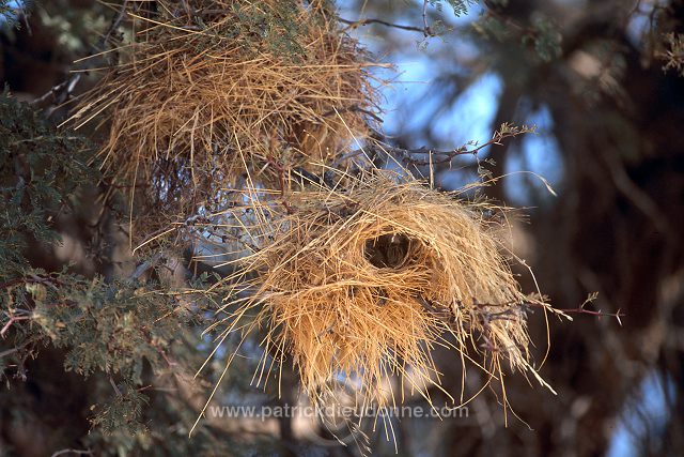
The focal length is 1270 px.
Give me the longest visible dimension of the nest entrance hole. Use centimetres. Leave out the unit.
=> 4.8
